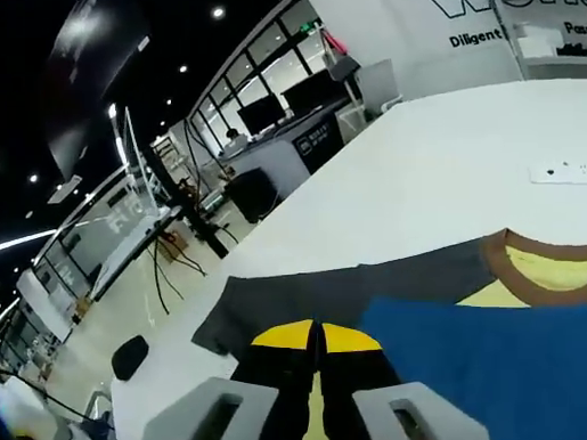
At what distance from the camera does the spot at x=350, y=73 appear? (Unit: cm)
About 201.7 centimetres.
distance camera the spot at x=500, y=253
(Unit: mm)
142 millimetres.
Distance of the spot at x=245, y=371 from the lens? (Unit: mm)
The spot at x=245, y=371 sits about 65 millimetres away.
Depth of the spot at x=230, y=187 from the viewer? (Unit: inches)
About 101.5 inches from the camera.
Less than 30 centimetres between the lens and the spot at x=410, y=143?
no
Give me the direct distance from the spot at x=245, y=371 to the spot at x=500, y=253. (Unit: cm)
About 20.1 centimetres, straight-line.
